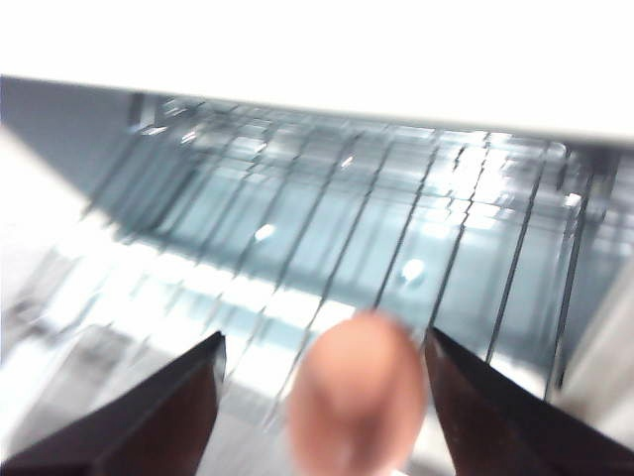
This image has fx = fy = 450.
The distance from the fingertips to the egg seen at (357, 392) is 17 millimetres.
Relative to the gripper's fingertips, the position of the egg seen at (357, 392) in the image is lower.
